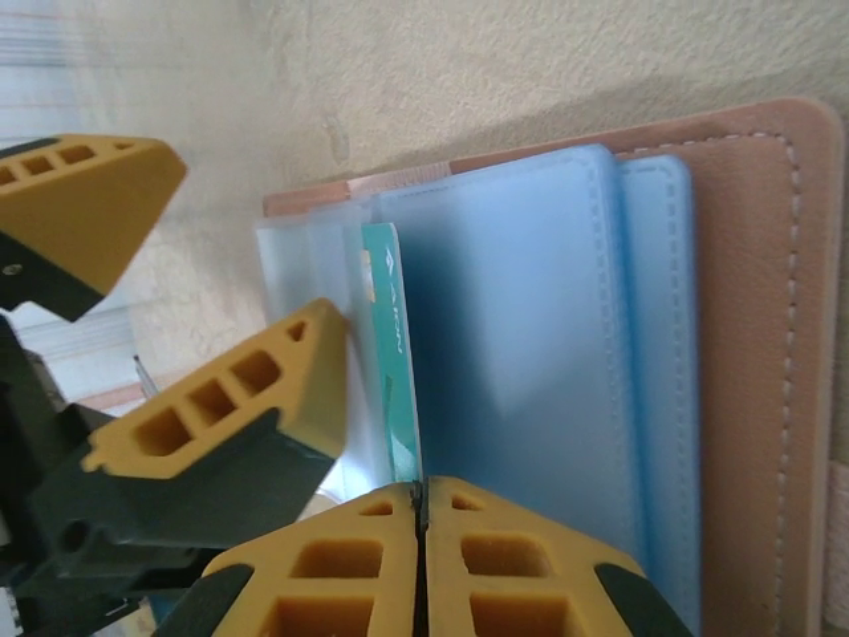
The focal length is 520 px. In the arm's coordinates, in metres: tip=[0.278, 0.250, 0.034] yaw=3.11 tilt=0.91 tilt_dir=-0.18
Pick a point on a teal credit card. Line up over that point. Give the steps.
Teal credit card: at (390, 358)
Going straight down, the gripper lands at: (481, 474)
Offset right in the picture ~ -0.010 m
Offset up in the picture ~ 0.025 m
Picture right, in the arm's axes = (cos(yaw), sin(yaw)) = (cos(3.11), sin(3.11)) = (-1.000, 0.032)
Picture up, in the arm's axes = (-sin(yaw), cos(yaw)) = (-0.032, -1.000)
Move = offset right * picture right + offset up * picture up = -0.010 * (-1.000, 0.032) + 0.025 * (-0.032, -1.000) = (0.009, -0.025) m
New position = tip + move = (0.278, 0.250) + (0.009, -0.025) = (0.287, 0.225) m
Length of the move = sqrt(0.009**2 + (-0.025)**2) = 0.027 m
Already lined up (within 0.02 m)? 0.027 >= 0.02, so no
